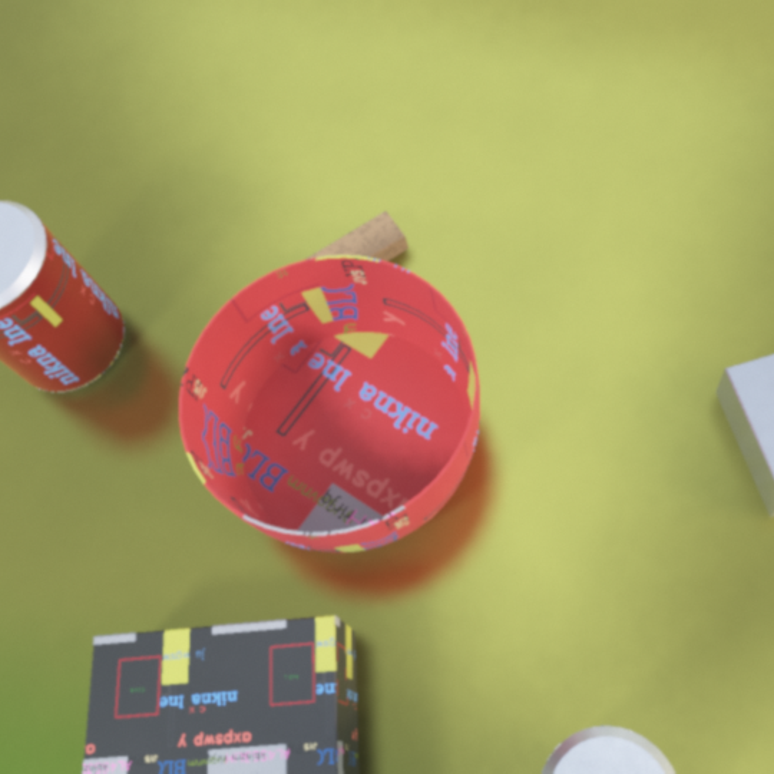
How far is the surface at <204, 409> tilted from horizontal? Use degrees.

approximately 85°

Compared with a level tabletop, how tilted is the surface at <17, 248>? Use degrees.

approximately 0°

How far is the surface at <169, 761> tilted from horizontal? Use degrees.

approximately 0°

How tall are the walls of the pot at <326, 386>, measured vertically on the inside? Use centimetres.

approximately 7.1 cm

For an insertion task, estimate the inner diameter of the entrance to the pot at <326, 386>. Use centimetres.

approximately 15.5 cm

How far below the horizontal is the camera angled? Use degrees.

approximately 64°

